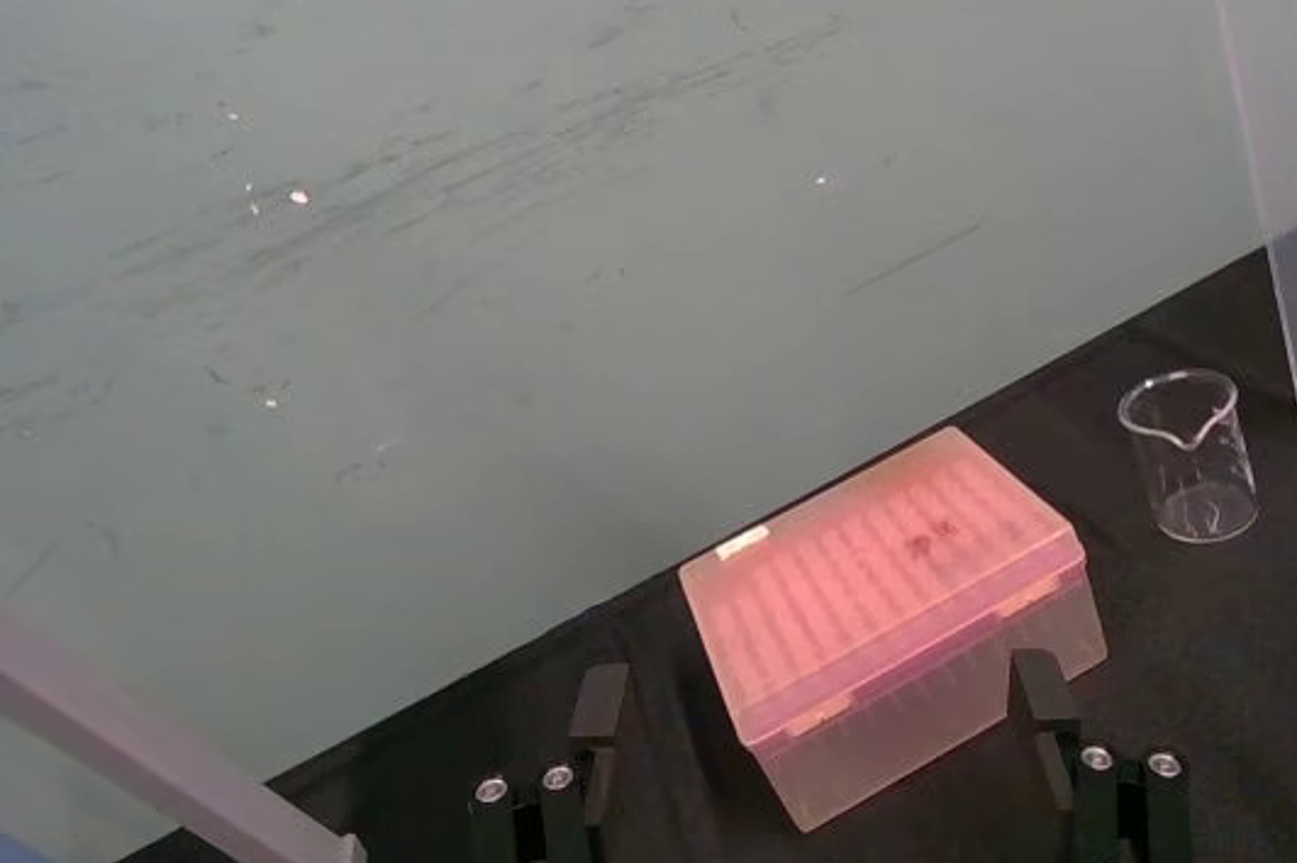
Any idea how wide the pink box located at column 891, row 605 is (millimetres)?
roughly 117 millimetres

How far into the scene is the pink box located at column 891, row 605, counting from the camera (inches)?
roughly 11.9 inches

